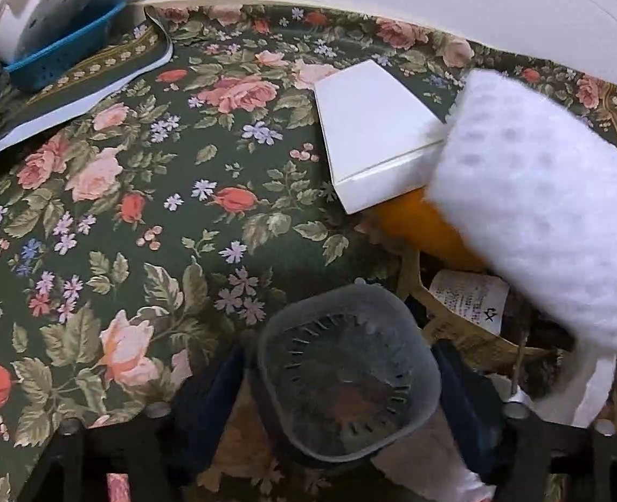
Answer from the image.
Operator: hey which is further back, the spot at pixel (73, 130) or the spot at pixel (422, 21)
Robot: the spot at pixel (422, 21)
Operator: Which of the flat white box at (373, 139) and the desk at (66, 247) is at the greater distance from the camera?
Robot: the desk
Operator: Tell me which of the spot at pixel (170, 163) and the spot at pixel (605, 282) is more distant from the lens.
Robot: the spot at pixel (170, 163)
Operator: Based on this photo, what's the distance between the spot at pixel (442, 269) and the flat white box at (373, 139)?
Robot: approx. 0.06 metres
Operator: Range to the spot at pixel (124, 398)?
Robot: approx. 0.12 metres
